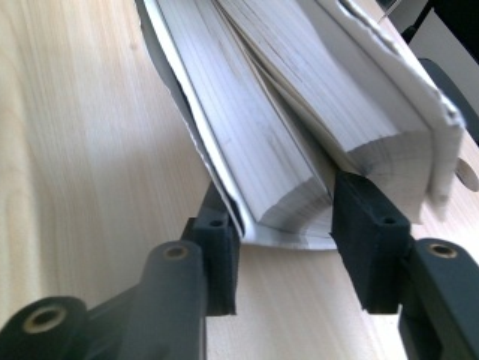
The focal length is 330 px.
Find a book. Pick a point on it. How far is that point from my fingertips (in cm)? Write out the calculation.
Where the fingertips would meet: pixel (284, 198), depth ≈ 11.2 cm
Book: pixel (306, 102), depth ≈ 9.2 cm
Ahead = object depth − fingertip depth = 9.2 − 11.2 = -2.0 cm
Right of the fingertips ≈ 0.5 cm
Down from the fingertips ≈ -2.8 cm
Distance = √(ahead² + right² + down²) = √((-2.0)² + 0.5² + (-2.8)²) = 3.5 cm
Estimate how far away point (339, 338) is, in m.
0.20
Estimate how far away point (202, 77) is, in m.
0.10
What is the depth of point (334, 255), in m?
0.24
